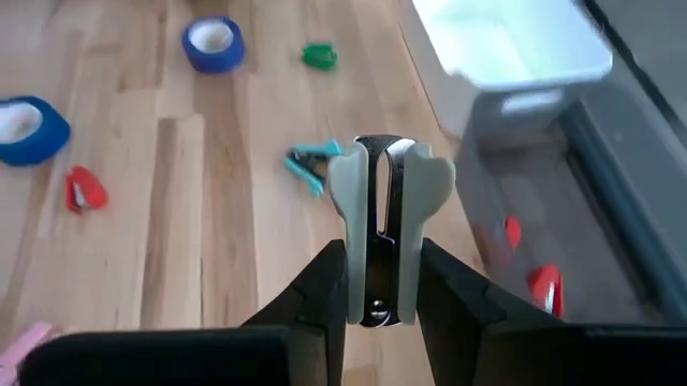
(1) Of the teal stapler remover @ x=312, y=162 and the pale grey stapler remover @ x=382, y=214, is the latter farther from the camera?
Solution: No.
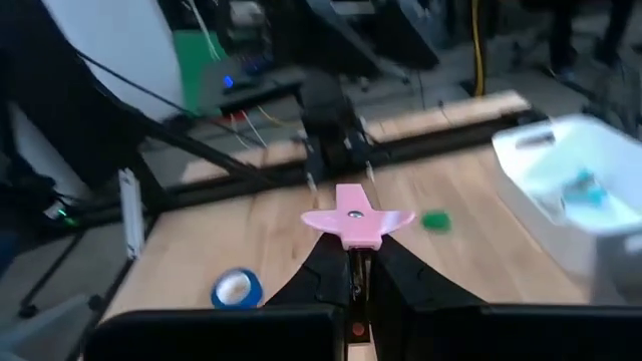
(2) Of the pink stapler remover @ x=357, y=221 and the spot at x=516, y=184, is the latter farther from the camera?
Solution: Yes.
